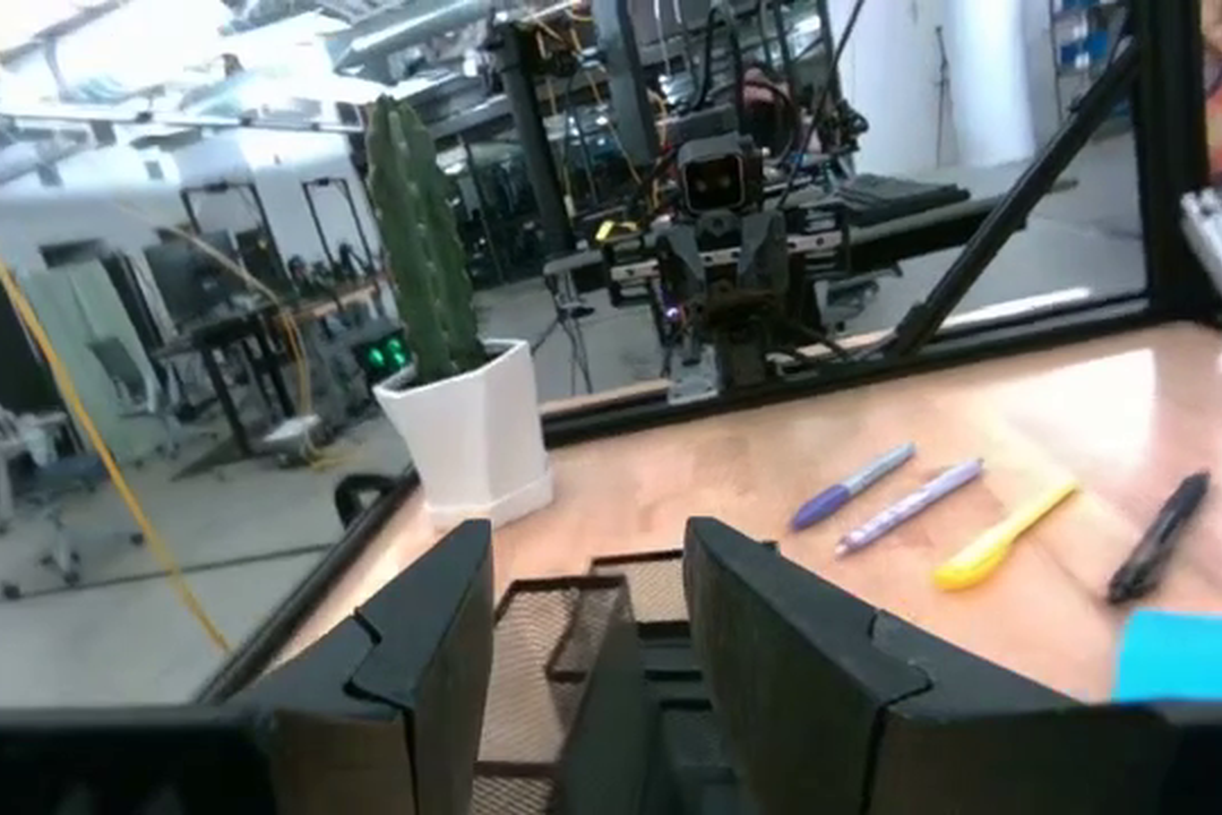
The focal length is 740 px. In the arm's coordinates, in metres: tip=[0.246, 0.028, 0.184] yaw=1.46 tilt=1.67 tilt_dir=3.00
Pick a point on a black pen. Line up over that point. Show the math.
Black pen: at (1139, 573)
Where the gripper would land: below the picture
Gap right in the picture ≈ 0.243 m
Gap up in the picture ≈ 0.220 m
Picture right, in the arm's axes = (cos(yaw), sin(yaw)) = (cos(1.46), sin(1.46)) = (0.111, 0.994)
Picture up, in the arm's axes = (-sin(yaw), cos(yaw)) = (-0.994, 0.111)
Move = gap right × picture right + gap up × picture up = 0.243 × (0.111, 0.994) + 0.220 × (-0.994, 0.111) = (-0.192, 0.266) m
New position = tip + move = (0.246, 0.028) + (-0.192, 0.266) = (0.054, 0.294) m
Distance to move = √((-0.192)² + 0.266²) = 0.328 m
Lined up before moving (within 0.02 m)? 0.328 ≥ 0.02, so no
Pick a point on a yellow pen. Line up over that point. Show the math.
Yellow pen: at (974, 562)
Where the gripper would land: below the picture
Gap right in the picture ≈ 0.189 m
Gap up in the picture ≈ 0.264 m
Picture right, in the arm's axes = (cos(yaw), sin(yaw)) = (cos(1.46), sin(1.46)) = (0.111, 0.994)
Picture up, in the arm's axes = (-sin(yaw), cos(yaw)) = (-0.994, 0.111)
Move = gap right × picture right + gap up × picture up = 0.189 × (0.111, 0.994) + 0.264 × (-0.994, 0.111) = (-0.241, 0.217) m
New position = tip + move = (0.246, 0.028) + (-0.241, 0.217) = (0.005, 0.245) m
Distance to move = √((-0.241)² + 0.217²) = 0.324 m
Lined up before moving (within 0.02 m)? 0.324 ≥ 0.02, so no
